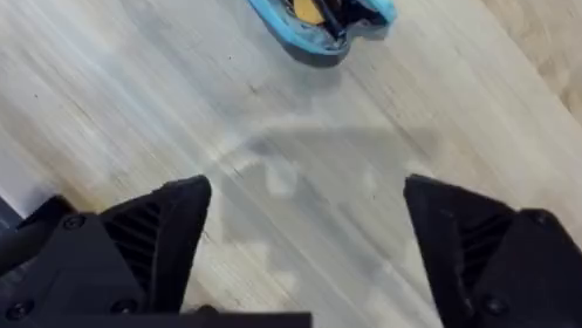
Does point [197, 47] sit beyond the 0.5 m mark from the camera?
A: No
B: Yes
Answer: A
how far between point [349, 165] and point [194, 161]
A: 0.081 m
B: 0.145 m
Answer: B
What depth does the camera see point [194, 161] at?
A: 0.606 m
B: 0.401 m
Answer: B
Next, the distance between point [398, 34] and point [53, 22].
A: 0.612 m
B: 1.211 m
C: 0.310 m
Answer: C
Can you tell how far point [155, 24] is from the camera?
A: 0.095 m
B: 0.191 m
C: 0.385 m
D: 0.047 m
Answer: C
